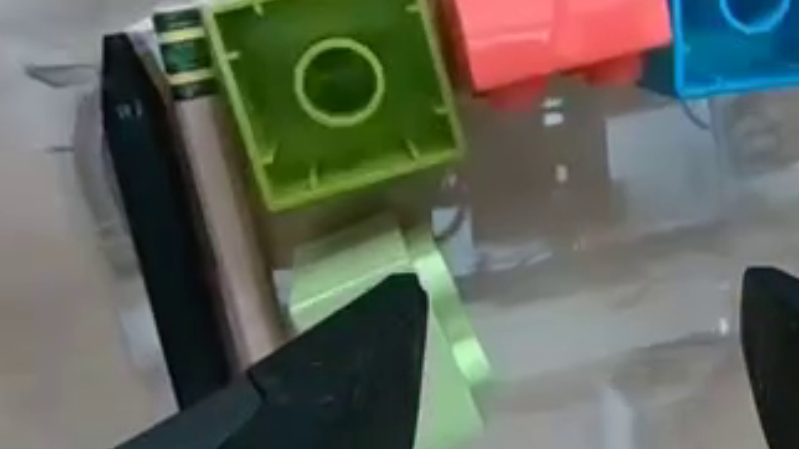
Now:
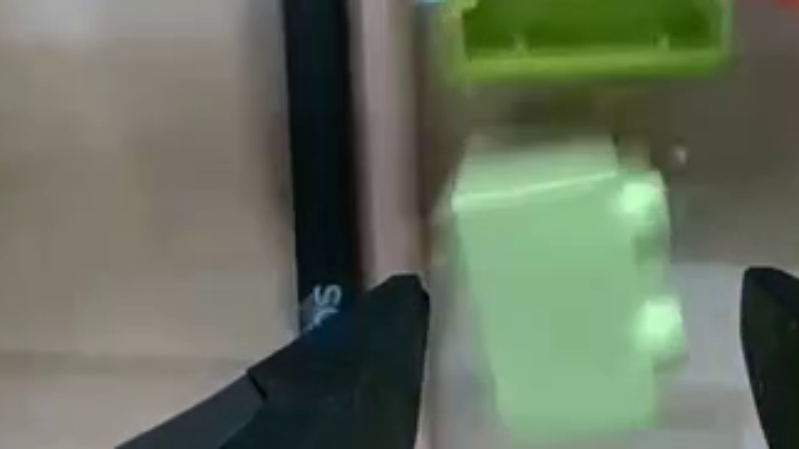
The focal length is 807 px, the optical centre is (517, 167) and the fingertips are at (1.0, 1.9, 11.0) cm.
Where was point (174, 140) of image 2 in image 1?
[29, 307]
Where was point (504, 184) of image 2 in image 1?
[328, 283]
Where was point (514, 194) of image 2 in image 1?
[336, 289]
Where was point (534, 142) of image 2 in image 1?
[343, 247]
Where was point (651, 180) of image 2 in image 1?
[434, 256]
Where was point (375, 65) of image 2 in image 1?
[215, 206]
